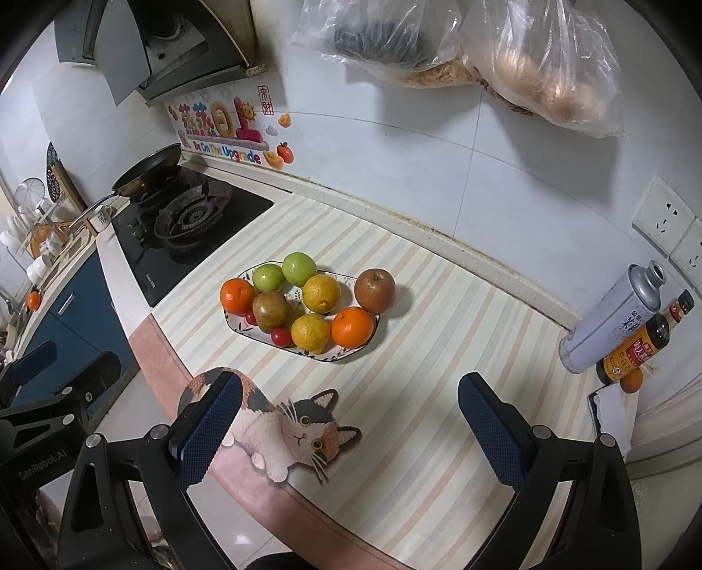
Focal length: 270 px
Query: Would a 0.087m slot accommodate the brown-red apple widthwise?
Result: yes
Query: Estimate how far from the lens the patterned oval plate is. (Unit: m)
Result: 0.384m
